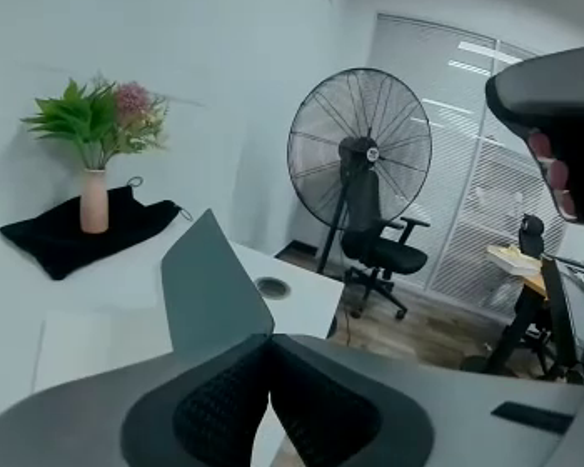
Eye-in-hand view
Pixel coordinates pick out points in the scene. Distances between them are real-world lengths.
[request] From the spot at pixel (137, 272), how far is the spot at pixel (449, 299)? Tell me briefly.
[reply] Just about 249.8 cm.
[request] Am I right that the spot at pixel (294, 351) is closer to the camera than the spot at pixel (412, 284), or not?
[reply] yes
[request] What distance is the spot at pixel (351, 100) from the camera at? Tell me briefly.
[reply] The depth is 108.0 cm.
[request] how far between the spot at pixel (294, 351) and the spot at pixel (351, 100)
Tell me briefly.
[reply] They're about 122.0 cm apart.
